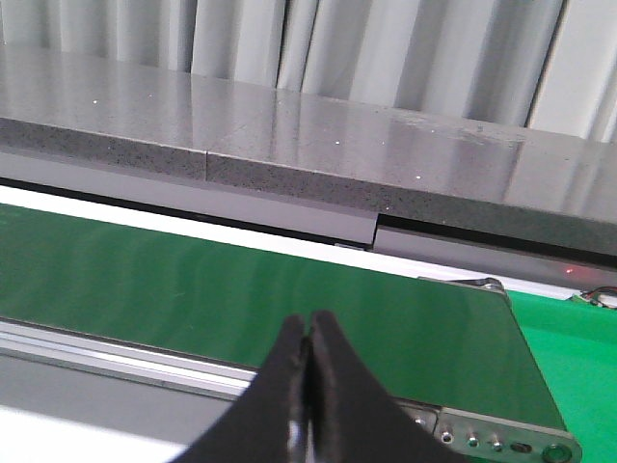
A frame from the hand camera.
Estimate, in the real 3D scene, the distance from the spot at [572, 58] to the spot at [490, 415]. Use centimetres. No need to be exact. Format: JSON
Answer:
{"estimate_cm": 100}
From the camera, how far is the spot at [73, 138]? Use centimetres. No need to be exact. Format: JSON
Answer:
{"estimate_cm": 60}
Estimate depth: the spot at [487, 116]. Use centimetres. No need to be exact. Format: JSON
Answer:
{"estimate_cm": 113}
What's the camera depth reading for the spot at [253, 53]? Use centimetres. No need to be exact. Format: JSON
Answer:
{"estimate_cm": 112}
What's the camera depth reading for the spot at [572, 58]? Use centimetres. No need to be exact. Format: JSON
Answer:
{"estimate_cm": 103}
